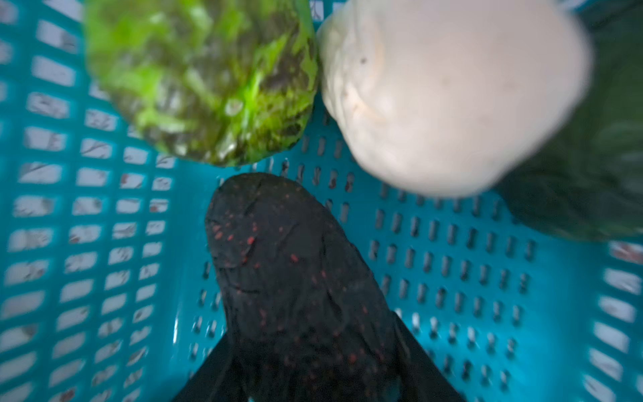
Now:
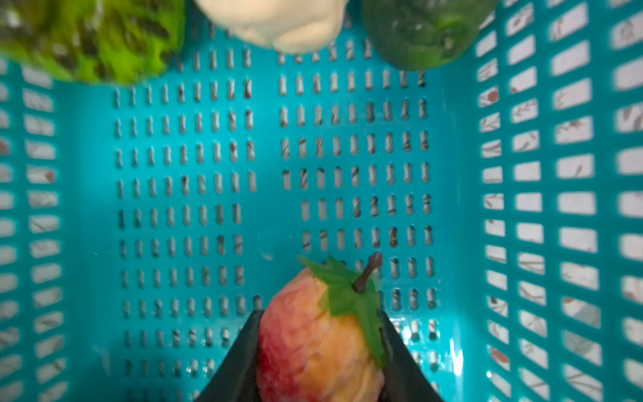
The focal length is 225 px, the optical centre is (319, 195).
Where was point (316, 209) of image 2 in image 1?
hidden
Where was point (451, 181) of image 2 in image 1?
[545, 333]
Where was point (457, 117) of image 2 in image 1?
[570, 269]
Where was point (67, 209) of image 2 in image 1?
[163, 256]
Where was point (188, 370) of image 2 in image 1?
out of view
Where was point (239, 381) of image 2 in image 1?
on the gripper
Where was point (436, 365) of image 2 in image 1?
out of view
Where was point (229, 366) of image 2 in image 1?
on the gripper
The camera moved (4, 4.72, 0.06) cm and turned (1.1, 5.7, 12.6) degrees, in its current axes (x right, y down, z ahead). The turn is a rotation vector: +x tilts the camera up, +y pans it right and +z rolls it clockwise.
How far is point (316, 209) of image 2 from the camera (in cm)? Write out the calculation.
Same point in image 1: hidden, so can't triangulate
Depth ≈ 11.9 cm
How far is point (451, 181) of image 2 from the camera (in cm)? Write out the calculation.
Same point in image 1: (545, 333)
Lens distortion: small, but non-square pixels can throw off triangulation
Depth ≈ 11.7 cm
